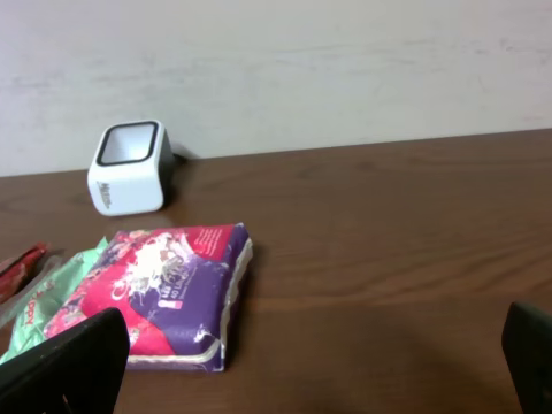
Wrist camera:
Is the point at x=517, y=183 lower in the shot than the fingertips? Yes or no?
No.
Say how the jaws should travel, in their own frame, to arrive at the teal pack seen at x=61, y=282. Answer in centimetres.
left 20.1, down 10.9, forward 17.2
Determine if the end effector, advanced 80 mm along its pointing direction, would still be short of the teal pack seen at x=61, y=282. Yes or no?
Yes.
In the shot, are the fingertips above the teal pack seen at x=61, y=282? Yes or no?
No.
